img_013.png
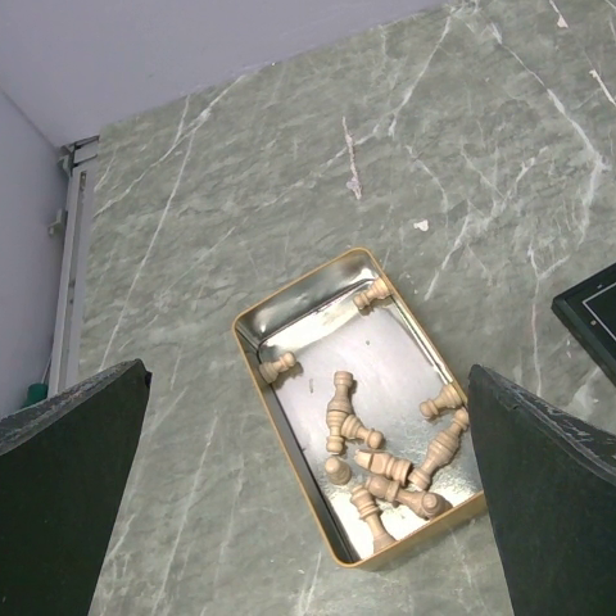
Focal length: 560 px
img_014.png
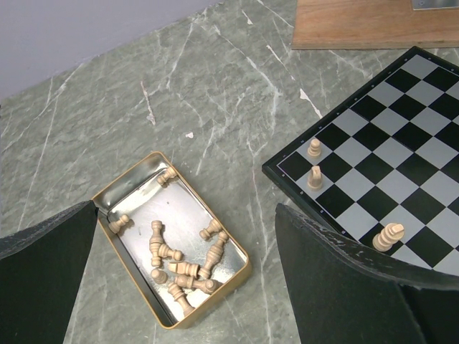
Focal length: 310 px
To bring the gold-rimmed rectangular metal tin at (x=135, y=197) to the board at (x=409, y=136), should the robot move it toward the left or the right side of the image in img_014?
right
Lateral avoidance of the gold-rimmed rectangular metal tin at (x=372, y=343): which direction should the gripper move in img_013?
left
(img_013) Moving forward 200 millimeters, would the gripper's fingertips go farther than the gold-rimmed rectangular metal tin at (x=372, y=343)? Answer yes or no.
yes
